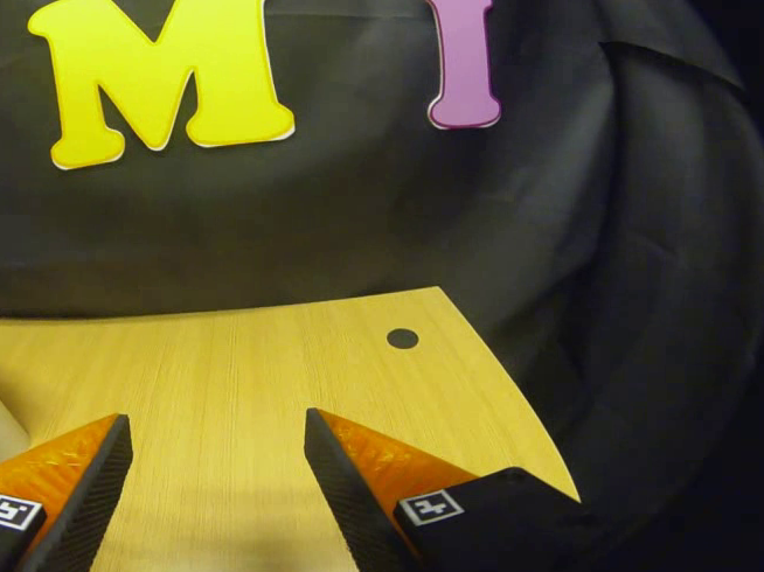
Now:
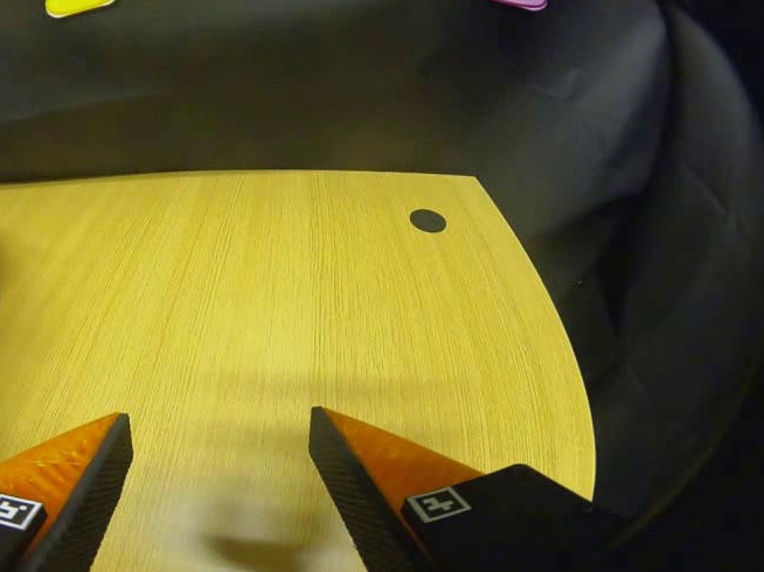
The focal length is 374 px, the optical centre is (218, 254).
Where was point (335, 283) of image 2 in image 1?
[336, 407]
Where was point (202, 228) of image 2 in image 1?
[212, 368]
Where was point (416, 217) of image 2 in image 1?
[392, 337]
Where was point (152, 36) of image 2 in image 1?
[155, 195]
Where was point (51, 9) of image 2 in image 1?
[58, 160]
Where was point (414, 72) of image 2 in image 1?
[385, 212]
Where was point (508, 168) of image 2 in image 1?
[468, 277]
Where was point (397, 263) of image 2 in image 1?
[382, 380]
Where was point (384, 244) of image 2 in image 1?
[369, 366]
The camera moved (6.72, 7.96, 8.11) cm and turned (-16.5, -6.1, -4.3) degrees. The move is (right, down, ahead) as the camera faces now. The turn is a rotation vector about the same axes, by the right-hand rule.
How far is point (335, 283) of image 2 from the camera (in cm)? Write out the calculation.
In image 1: (336, 407)
Lens distortion: too large to triangulate
Depth by eye ≈ 42.4 cm
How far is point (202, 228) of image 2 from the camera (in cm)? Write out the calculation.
In image 1: (212, 368)
Lens distortion: too large to triangulate
Depth by eye ≈ 53.5 cm
